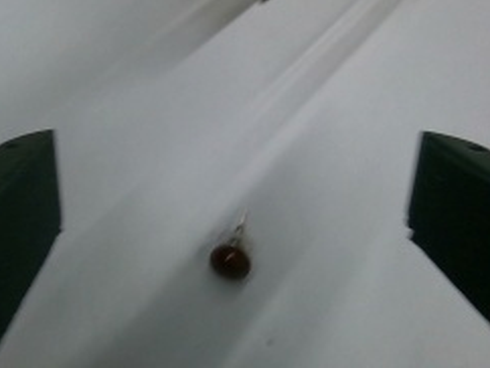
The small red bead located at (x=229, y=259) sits 0.125 m from the camera.
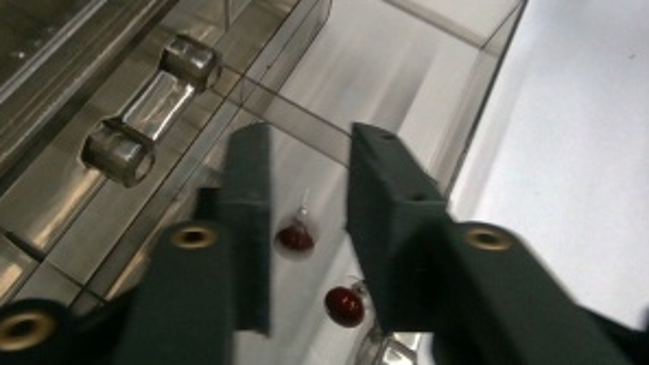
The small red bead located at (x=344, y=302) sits 0.112 m from the camera.
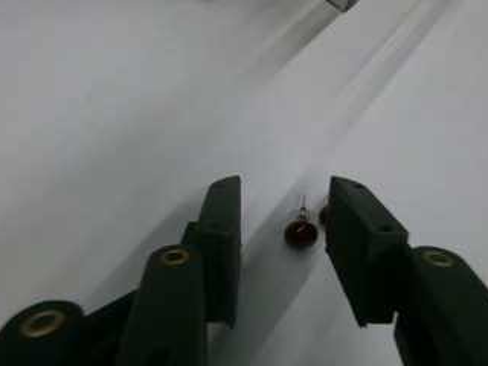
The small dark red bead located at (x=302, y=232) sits 0.120 m from the camera.
